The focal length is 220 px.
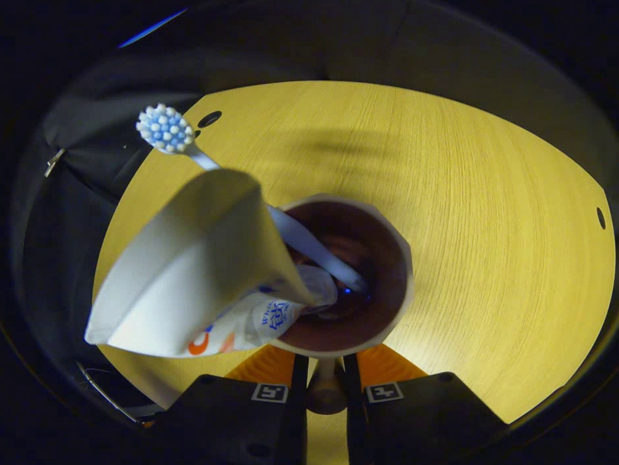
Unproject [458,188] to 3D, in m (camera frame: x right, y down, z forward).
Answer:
(0.164, -0.056, 0.188)

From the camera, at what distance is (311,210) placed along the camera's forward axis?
10.5 cm

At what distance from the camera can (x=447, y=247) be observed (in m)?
0.17

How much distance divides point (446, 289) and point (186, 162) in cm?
40.5

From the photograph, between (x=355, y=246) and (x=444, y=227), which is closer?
(x=355, y=246)

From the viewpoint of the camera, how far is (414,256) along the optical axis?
0.18 metres

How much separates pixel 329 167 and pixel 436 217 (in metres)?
0.13

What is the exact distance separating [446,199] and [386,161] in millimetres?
81

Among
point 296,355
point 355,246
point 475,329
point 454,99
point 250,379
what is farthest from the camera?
point 454,99

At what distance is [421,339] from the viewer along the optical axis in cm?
15.1

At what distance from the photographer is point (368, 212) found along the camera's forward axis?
0.09m

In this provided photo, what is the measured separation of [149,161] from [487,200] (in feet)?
1.92

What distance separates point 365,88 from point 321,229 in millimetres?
329

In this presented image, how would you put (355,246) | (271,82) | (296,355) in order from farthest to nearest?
1. (271,82)
2. (355,246)
3. (296,355)

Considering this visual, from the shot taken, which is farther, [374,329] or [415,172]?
[415,172]

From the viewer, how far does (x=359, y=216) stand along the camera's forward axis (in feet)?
0.32

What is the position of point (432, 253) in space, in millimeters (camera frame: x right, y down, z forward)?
(115, 22, 175)

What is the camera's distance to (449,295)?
0.16 meters

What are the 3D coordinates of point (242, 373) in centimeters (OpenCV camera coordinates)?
(-3.4, 7.5, 7.7)

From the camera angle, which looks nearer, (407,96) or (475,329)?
(475,329)

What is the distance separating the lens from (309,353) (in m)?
0.08

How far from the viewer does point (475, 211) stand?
0.18 m

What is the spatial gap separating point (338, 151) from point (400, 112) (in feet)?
0.42
